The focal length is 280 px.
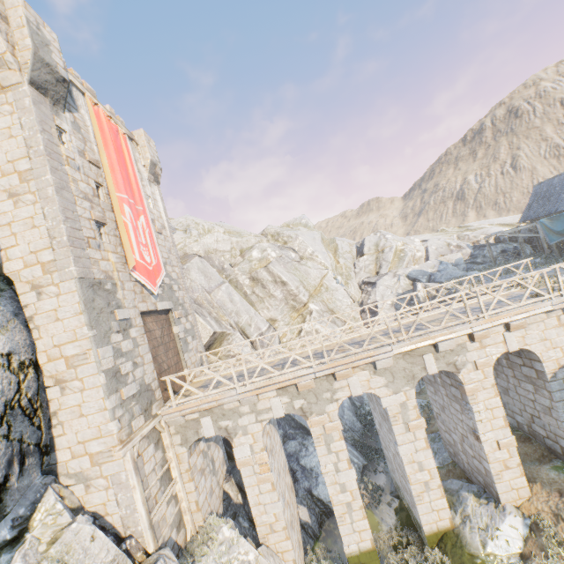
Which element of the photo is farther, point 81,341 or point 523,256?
point 523,256

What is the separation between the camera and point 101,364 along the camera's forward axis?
869cm

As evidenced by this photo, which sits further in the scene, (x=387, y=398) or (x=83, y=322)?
(x=387, y=398)

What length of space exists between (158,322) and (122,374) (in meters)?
4.02

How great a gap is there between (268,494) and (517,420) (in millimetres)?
11591

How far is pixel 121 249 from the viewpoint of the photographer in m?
11.6

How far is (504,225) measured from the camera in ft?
133

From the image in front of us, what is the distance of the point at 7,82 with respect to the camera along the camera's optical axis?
8953 mm

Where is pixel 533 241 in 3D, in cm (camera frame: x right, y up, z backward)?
(2610, 416, -2925)

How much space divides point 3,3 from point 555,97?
116240 millimetres

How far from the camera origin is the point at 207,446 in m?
12.9

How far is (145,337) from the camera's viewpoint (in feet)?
37.8

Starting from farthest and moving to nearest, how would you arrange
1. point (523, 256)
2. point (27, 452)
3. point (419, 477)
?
point (523, 256) > point (419, 477) > point (27, 452)

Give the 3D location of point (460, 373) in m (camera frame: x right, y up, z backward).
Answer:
(6.70, -3.43, -10.59)

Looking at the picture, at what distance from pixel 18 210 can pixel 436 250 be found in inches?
1397

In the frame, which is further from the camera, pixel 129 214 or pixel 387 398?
pixel 129 214

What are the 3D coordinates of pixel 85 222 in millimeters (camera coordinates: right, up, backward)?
(-6877, 2086, -9891)

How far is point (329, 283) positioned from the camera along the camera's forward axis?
2944 centimetres

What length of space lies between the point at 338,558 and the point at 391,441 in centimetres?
537

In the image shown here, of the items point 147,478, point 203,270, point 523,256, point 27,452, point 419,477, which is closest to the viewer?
point 27,452

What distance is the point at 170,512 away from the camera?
988cm

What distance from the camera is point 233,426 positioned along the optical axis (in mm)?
10828

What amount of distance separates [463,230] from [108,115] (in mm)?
46571
